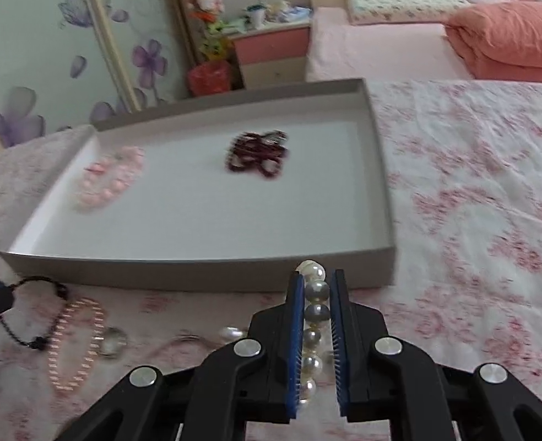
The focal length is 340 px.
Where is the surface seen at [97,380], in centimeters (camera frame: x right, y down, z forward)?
(-11.1, 10.0, 17.6)

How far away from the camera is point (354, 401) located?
6.2 centimetres

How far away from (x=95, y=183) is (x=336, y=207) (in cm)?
25.5

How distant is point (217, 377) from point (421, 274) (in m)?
0.150

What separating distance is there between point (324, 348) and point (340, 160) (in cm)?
18.0

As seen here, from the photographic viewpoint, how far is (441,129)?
26.9cm

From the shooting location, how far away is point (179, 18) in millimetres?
1966

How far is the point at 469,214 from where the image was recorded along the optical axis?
0.652ft

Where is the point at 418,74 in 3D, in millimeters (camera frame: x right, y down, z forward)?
(491, -494, 994)

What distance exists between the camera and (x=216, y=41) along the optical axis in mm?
1891

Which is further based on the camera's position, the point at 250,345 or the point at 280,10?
the point at 280,10

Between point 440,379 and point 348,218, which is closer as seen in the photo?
point 440,379

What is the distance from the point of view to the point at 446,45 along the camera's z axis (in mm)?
1125

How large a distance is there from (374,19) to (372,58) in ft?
1.575

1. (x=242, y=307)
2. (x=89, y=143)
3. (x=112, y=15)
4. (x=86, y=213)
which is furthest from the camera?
(x=112, y=15)

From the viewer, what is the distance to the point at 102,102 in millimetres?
1391

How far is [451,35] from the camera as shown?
1.131m

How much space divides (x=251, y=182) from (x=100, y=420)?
0.749 feet

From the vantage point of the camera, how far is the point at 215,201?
0.869 feet

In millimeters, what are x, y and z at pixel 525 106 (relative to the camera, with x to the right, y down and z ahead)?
(265, -118, 269)

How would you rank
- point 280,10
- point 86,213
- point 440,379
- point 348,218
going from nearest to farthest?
point 440,379 < point 348,218 < point 86,213 < point 280,10

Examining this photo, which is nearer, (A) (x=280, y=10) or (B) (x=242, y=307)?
(B) (x=242, y=307)

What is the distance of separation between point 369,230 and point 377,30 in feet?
4.983
